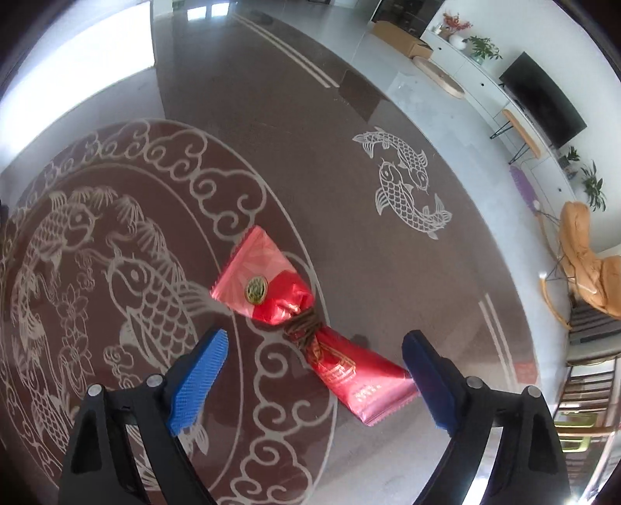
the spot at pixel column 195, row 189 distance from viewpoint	0.14 m
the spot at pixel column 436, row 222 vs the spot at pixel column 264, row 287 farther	the spot at pixel column 436, row 222
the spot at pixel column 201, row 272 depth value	0.12 m
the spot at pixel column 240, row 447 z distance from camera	0.10 m
